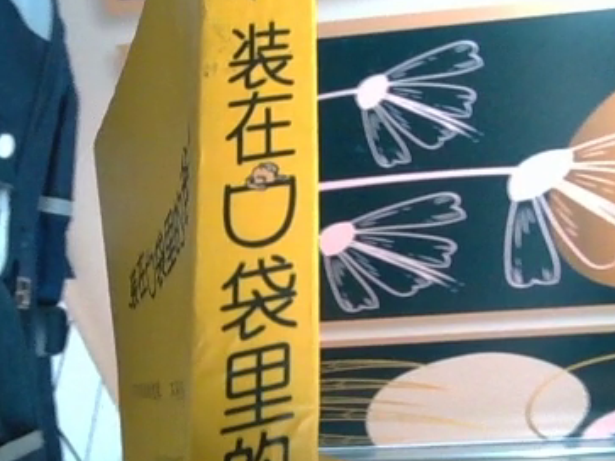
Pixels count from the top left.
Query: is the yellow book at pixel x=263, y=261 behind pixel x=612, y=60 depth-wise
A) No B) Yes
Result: A
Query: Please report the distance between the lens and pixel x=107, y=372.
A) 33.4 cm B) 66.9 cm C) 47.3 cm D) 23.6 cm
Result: B
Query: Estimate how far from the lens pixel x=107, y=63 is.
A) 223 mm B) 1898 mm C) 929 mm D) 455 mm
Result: D
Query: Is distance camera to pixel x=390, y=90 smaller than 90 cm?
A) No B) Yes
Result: B
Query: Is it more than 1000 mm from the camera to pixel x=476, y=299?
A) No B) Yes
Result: A
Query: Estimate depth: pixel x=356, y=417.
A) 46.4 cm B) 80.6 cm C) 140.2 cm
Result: B
